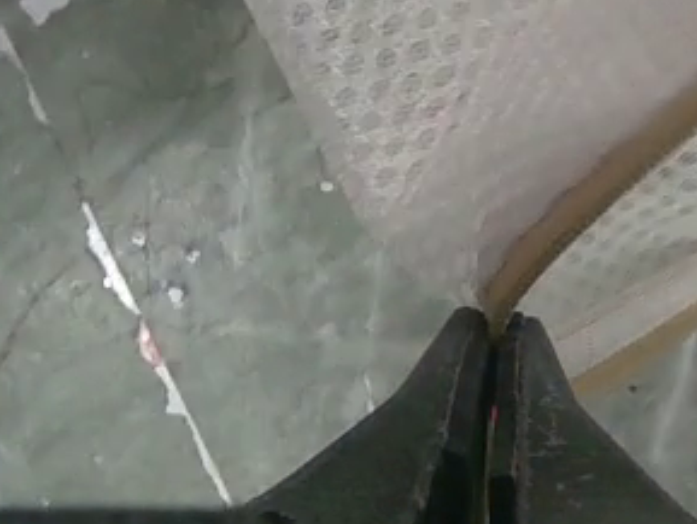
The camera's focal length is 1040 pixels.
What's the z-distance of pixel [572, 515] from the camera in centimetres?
About 8 centimetres.
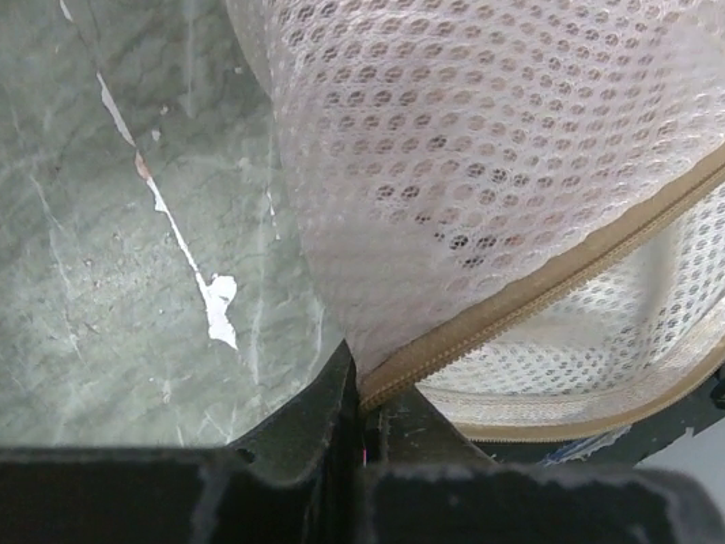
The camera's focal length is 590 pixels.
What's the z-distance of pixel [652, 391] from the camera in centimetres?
About 18 centimetres.
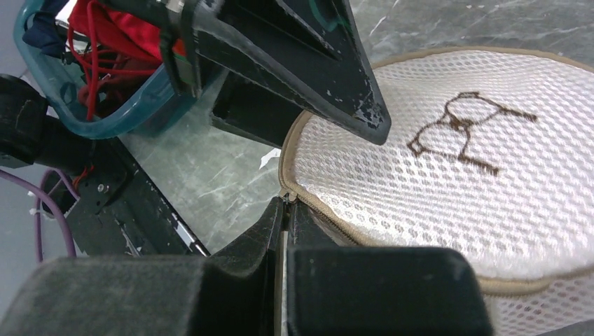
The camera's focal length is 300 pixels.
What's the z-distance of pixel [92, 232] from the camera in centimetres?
About 38 centimetres.
